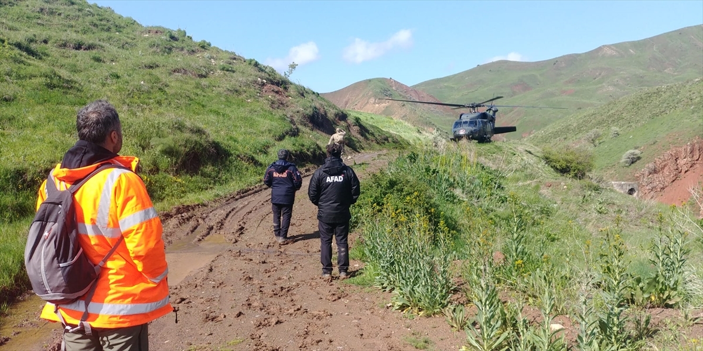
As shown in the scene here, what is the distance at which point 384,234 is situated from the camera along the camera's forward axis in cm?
694

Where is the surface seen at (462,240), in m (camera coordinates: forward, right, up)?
(8.55, 1.95, -1.15)

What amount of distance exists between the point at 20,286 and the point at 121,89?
1503 cm

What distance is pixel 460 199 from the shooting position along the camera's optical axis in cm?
1191

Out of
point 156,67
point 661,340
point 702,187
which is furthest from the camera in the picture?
point 156,67

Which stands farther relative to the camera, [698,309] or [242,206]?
[242,206]

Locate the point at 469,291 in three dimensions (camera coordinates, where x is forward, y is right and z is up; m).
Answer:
(5.61, 1.36, -1.34)

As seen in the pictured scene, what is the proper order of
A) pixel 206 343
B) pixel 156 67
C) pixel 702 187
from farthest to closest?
pixel 156 67
pixel 702 187
pixel 206 343

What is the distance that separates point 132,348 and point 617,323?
3.52 metres

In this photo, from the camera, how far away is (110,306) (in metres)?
2.59

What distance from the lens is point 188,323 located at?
5430 mm

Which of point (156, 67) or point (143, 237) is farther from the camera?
point (156, 67)

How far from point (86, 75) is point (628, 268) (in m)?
21.6

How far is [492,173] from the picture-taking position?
15.4 m

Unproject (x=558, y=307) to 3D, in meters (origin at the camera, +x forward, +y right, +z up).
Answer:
(4.98, 2.12, -1.36)

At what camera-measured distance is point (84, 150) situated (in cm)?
264

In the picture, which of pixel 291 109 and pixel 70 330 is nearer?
pixel 70 330

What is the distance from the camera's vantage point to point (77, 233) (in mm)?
2520

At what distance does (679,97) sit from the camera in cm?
5494

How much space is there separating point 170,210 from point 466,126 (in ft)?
63.3

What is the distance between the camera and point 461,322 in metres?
4.89

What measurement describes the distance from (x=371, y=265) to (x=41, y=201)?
4886 mm

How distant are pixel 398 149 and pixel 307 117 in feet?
28.4
